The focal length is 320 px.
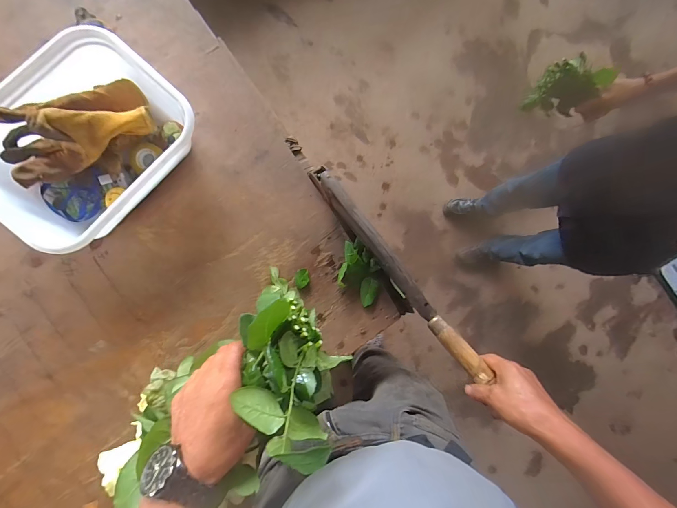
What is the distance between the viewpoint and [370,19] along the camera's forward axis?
1370mm

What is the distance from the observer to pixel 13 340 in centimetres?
51.6

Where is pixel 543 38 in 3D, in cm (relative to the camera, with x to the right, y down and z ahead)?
(86.6, -91.1, 136.1)

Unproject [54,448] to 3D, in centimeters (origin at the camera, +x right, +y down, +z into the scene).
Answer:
(-44.5, 30.6, 50.4)

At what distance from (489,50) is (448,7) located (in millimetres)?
302

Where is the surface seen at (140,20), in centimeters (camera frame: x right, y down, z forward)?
(-35.2, -41.3, 57.0)

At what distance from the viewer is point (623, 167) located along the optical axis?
2.137 feet

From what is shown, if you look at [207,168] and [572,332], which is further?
[572,332]

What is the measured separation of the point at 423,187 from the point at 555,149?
582 mm

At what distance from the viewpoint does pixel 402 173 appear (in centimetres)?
132.1

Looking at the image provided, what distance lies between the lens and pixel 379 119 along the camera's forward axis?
4.391 ft

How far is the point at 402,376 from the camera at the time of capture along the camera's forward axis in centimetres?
64.0

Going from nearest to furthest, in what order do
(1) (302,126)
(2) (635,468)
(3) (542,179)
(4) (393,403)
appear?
(4) (393,403) → (3) (542,179) → (1) (302,126) → (2) (635,468)

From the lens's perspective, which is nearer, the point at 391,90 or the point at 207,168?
the point at 207,168

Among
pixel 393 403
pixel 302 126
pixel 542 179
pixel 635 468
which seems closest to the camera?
pixel 393 403

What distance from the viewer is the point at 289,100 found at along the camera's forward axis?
1.301 m

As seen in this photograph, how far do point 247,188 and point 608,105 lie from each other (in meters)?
0.689

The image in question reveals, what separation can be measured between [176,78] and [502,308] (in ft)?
4.367

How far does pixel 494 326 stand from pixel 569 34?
50.01 inches

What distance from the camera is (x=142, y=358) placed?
536mm

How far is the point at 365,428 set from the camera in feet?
1.575

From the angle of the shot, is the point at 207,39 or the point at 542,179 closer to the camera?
the point at 207,39

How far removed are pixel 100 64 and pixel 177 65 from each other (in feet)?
0.379
